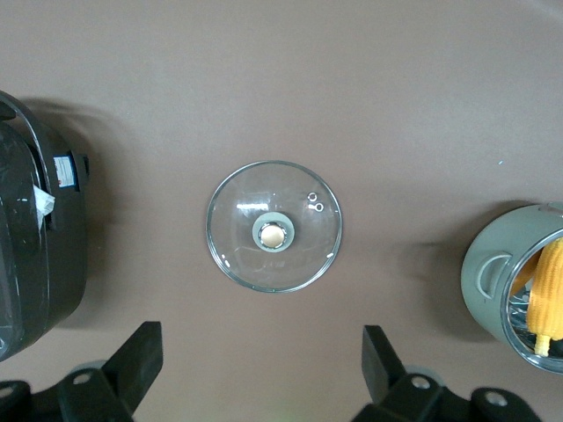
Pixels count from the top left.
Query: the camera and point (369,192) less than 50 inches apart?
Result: yes
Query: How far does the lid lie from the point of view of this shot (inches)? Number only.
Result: 22.3
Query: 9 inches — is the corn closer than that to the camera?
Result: no
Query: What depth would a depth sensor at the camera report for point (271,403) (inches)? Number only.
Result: 26.4
